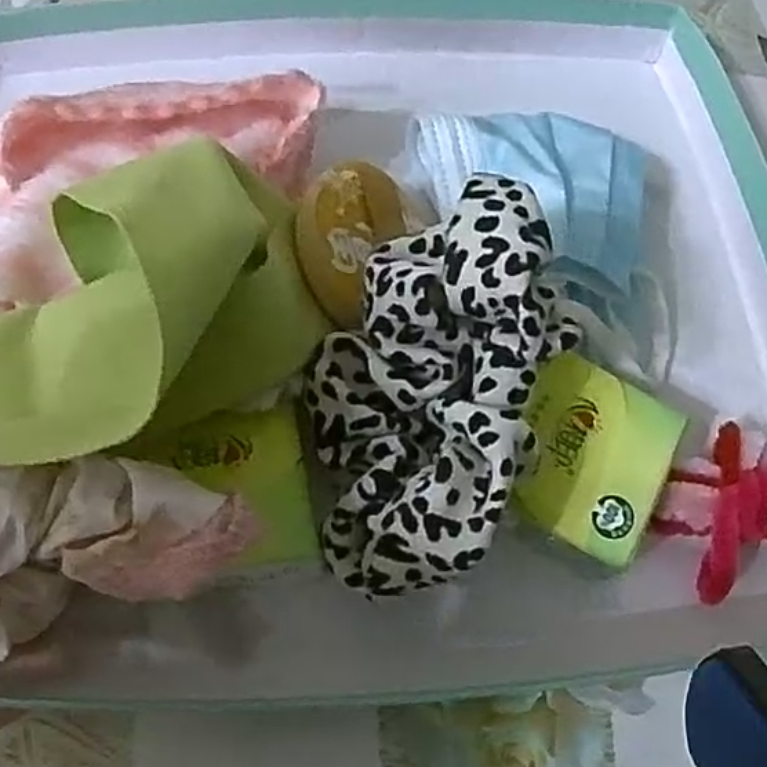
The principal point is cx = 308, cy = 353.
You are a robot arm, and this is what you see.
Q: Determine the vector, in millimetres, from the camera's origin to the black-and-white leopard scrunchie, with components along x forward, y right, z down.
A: (190, 20, 1)
